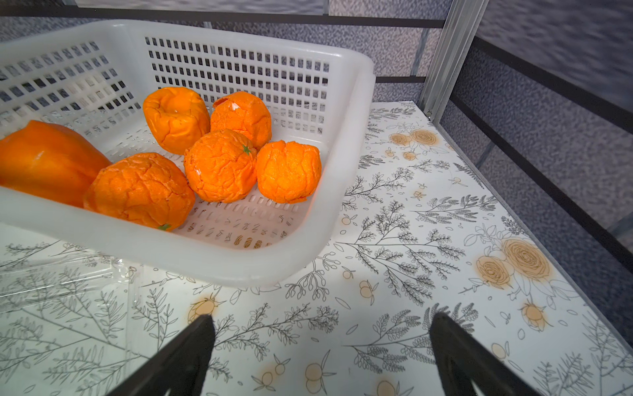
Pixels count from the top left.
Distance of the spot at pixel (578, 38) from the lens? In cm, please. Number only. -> 23.6
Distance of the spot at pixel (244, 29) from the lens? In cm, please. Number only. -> 35.8
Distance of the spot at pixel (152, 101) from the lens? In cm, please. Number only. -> 24.8
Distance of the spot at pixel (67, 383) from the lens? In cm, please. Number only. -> 13.7
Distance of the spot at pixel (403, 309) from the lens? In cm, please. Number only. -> 17.5
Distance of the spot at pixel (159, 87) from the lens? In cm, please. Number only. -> 31.9
